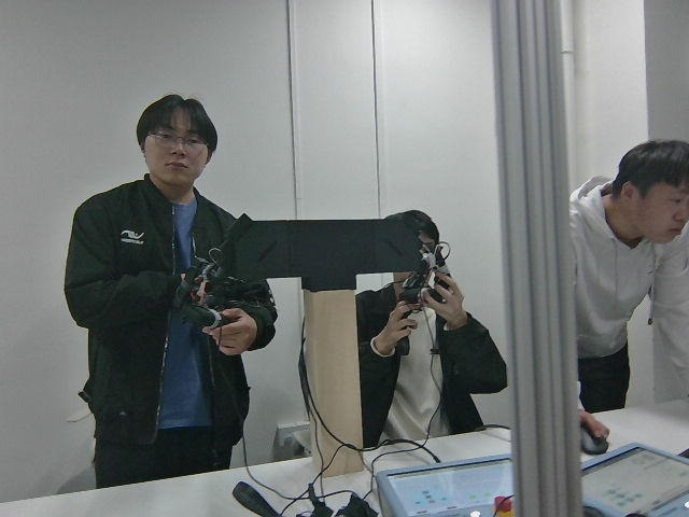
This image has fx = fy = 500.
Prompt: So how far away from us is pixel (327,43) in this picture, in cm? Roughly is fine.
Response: Around 244 cm.

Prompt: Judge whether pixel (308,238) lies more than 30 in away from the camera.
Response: Yes.

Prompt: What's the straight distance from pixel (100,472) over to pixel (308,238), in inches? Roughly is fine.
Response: Around 32 in.

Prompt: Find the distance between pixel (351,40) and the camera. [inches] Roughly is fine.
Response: Around 97 in.

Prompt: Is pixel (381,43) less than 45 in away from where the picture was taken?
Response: No.

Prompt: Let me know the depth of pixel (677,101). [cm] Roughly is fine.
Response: Around 216 cm.

